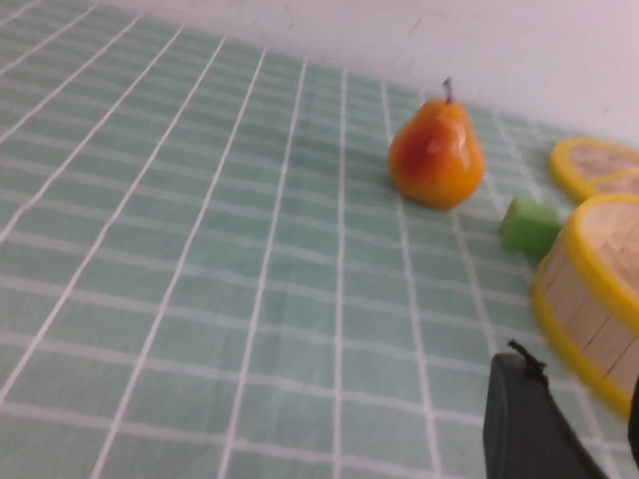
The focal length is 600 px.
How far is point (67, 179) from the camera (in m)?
0.379
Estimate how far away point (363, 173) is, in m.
0.494
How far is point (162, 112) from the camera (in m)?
0.489
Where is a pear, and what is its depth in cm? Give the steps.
Position in the image: (437, 156)
Edge pixels: (406, 196), (471, 122)
Span in pixels = sqrt((471 - 406)^2 + (196 - 122)^2) = 98 px
True span ≈ 7.3 cm
Distance = focal length * true span / span in pixels = 600 * 7.3 / 98 = 44.7 cm
